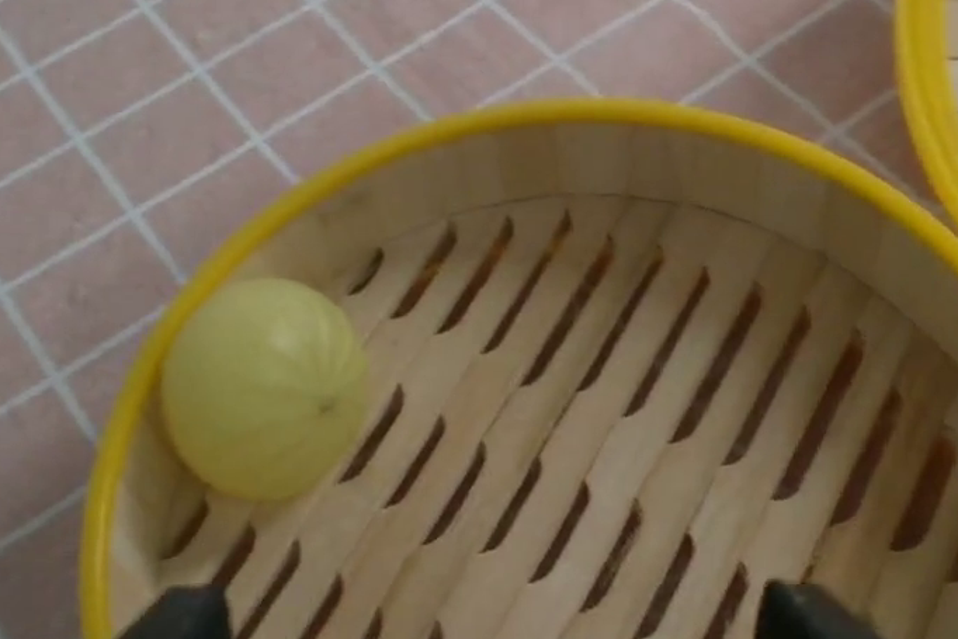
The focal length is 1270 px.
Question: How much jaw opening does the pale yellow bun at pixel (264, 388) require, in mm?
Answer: About 54 mm.

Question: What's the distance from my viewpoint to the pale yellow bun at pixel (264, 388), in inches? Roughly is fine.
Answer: The depth is 12 in.

